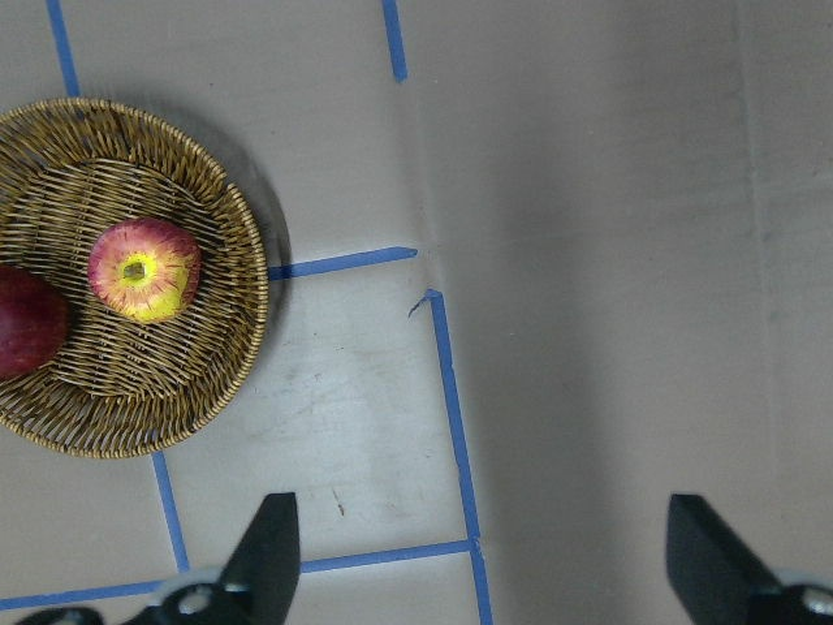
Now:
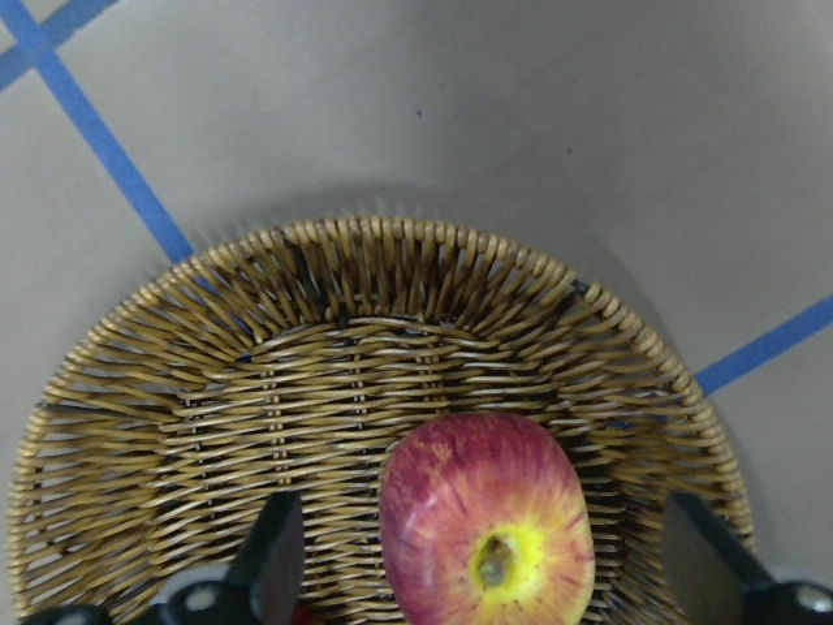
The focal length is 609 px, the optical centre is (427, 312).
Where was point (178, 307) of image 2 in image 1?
[56, 119]
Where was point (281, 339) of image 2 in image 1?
[104, 159]
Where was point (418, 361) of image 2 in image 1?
[165, 199]
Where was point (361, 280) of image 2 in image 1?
[146, 146]
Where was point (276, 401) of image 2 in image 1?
[90, 190]
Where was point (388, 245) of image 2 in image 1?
[155, 131]
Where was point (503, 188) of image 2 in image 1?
[238, 134]
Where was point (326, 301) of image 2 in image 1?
[129, 150]
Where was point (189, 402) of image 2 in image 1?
[47, 172]
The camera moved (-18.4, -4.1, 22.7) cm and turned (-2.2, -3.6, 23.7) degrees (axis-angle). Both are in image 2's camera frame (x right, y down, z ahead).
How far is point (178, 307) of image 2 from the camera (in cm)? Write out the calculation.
Same point in image 1: (56, 119)
Lens distortion: small
Without the rotation = (56, 119) rotated by (2.2, 3.6, -23.7) degrees = (54, 255)
Shift in x = 54 - 178 = -124 px
Pixels from centre = 54 - 427 = -373 px
Depth = (focal length * move right - pixels from centre * move ahead) / shift = (609 * (-18.4) - (-373) * 22.7) / (-124) = (-11205.6 - (-8467.1)) / (-124) = -2738.5 / (-124) = 22.1 cm
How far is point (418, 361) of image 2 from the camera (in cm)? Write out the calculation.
Same point in image 1: (165, 199)
Lens distortion: small
Without the rotation = (165, 199) rotated by (2.2, 3.6, -23.7) degrees = (180, 284)
Shift in x = 180 - 418 = -238 px
Pixels from centre = 180 - 427 = -247 px
Depth = (focal length * move right - pixels from centre * move ahead) / shift = (609 * (-18.4) - (-247) * 22.7) / (-238) = (-11205.6 - (-5606.9)) / (-238) = -5598.7 / (-238) = 23.5 cm
